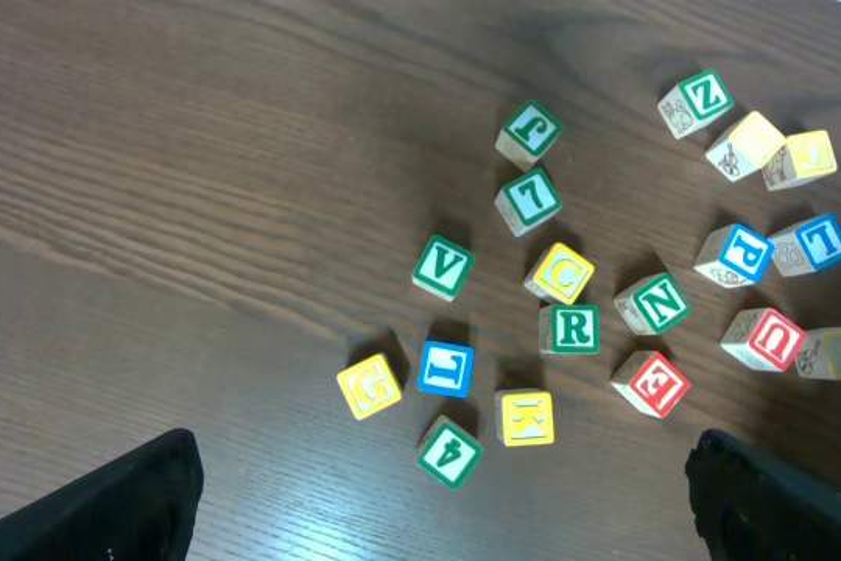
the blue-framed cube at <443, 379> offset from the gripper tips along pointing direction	6.9 inches
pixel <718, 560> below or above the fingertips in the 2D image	below
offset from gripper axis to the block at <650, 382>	right by 5.1 inches, then down by 4.7 inches
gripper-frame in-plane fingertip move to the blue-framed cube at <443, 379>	right by 0.1 inches, then down by 4.5 inches
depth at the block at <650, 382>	12.2 inches
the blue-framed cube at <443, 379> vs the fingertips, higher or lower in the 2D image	higher
